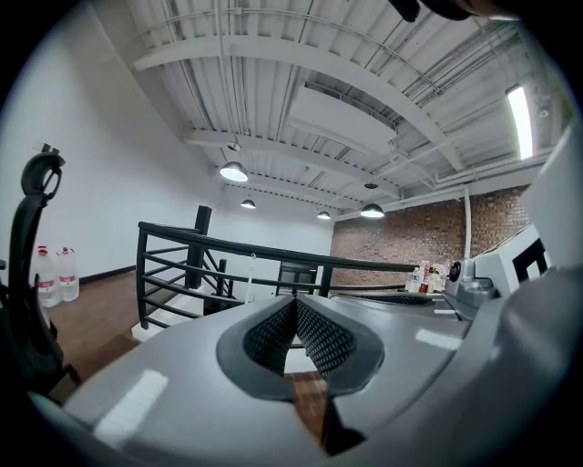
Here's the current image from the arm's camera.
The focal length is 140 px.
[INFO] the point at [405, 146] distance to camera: 1.8 m.
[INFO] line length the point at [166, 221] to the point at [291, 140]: 3.1 m.
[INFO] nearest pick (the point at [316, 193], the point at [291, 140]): The point at [291, 140].
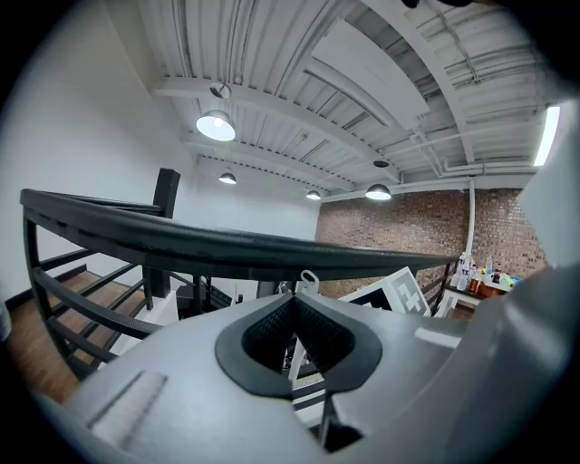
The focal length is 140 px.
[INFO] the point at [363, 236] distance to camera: 4.1 m.
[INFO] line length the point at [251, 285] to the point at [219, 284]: 1.3 m.
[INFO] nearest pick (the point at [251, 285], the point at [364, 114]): The point at [364, 114].
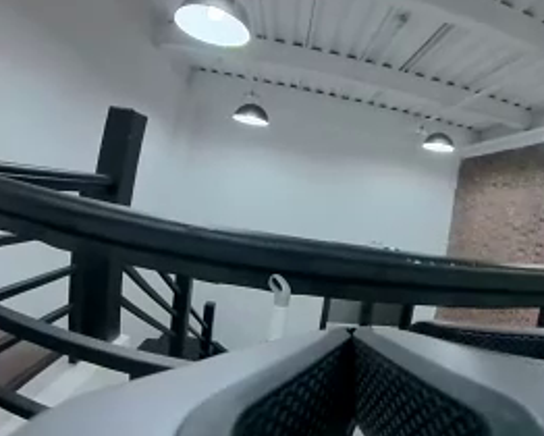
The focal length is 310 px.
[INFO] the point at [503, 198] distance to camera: 4.2 m.
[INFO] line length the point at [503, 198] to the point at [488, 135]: 1.4 m.
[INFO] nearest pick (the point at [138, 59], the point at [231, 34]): The point at [231, 34].
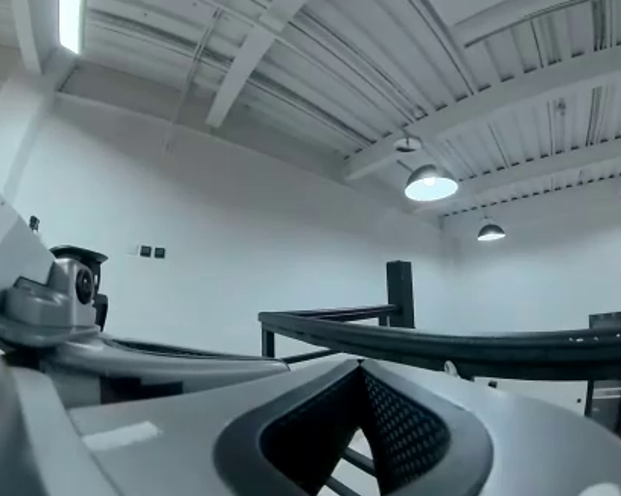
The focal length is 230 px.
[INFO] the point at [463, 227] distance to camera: 4.7 m.
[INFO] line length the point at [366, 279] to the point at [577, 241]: 4.4 m.
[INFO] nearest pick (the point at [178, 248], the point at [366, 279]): The point at [178, 248].
